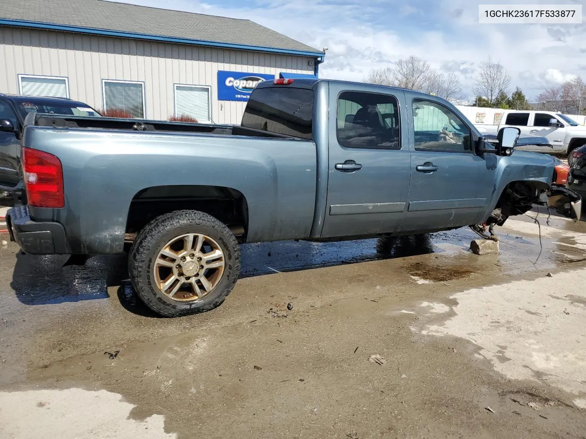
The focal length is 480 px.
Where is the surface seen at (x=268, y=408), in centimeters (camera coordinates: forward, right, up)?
(270, -14, -107)

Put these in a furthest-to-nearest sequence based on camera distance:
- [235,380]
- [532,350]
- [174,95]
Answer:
[174,95], [532,350], [235,380]

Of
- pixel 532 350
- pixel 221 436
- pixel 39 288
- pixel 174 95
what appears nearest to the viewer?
pixel 221 436

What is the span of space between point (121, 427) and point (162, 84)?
1298cm

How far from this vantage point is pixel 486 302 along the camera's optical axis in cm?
441

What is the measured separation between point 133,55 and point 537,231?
11.4m

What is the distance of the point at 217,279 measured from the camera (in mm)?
3887

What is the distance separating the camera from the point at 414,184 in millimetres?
4691

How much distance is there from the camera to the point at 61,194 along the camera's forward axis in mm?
3264

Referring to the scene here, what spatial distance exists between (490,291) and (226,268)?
2649mm

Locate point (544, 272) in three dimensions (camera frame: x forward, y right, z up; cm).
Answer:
(538, 284, -60)

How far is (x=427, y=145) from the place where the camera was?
4840 mm

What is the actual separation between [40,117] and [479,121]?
1127 inches

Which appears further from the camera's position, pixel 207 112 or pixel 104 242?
pixel 207 112

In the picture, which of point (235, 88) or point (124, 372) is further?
point (235, 88)

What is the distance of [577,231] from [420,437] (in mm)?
6586

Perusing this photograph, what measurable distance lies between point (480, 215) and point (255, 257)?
2.64 metres

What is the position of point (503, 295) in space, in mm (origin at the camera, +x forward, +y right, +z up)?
(4602, 2028, -735)

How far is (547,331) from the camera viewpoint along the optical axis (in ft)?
12.6

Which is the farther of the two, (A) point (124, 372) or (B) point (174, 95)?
(B) point (174, 95)

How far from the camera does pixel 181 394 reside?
2793 millimetres

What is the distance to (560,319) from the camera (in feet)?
13.4

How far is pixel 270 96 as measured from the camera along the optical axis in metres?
5.00
